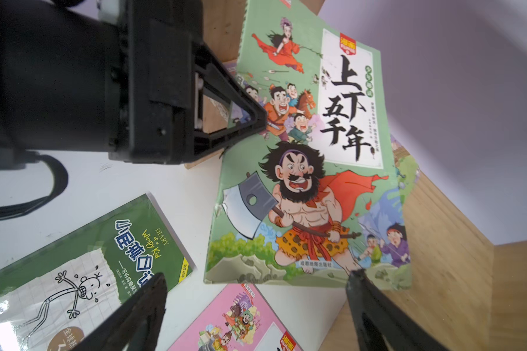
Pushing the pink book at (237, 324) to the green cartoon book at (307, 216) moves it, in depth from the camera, closer
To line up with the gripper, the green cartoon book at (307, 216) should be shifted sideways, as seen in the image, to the left.
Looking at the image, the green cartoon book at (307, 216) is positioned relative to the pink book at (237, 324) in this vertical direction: up.
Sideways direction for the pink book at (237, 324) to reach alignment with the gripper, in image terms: right.
